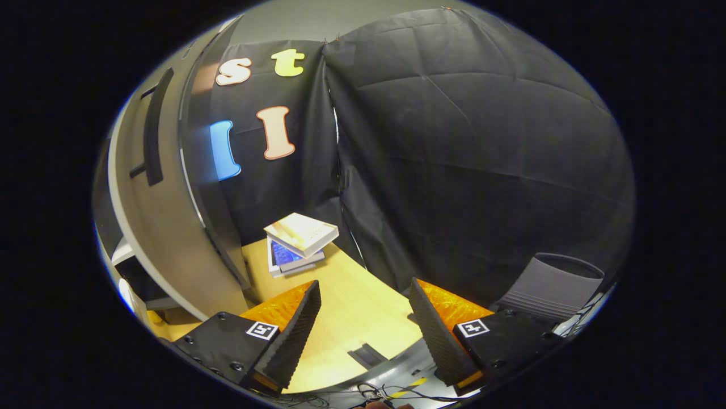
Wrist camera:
camera depth of the point at (437, 216)	62.9 cm
sensor-to-point at (262, 103) distance	62.7 cm
the point at (445, 256)-the point at (425, 119) closer to camera	The point at (425, 119)
camera depth of the point at (428, 154)	54.9 cm
the point at (363, 238) distance to camera	101.7 cm
